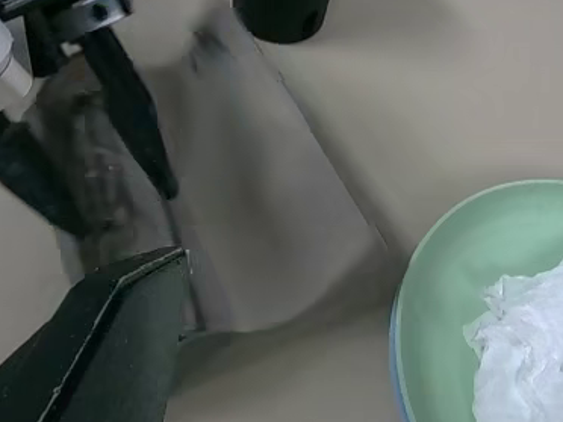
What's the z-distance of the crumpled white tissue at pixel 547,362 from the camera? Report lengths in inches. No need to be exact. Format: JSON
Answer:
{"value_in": 10}
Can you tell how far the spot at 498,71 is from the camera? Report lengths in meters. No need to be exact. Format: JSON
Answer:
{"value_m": 0.39}
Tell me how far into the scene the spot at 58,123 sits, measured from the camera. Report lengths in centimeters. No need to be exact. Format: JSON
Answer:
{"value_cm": 28}
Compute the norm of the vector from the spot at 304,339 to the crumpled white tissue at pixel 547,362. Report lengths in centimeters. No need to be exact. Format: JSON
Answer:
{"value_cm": 11}
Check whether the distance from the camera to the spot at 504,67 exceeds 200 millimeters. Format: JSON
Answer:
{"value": true}
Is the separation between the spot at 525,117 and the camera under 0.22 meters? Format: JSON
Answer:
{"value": false}
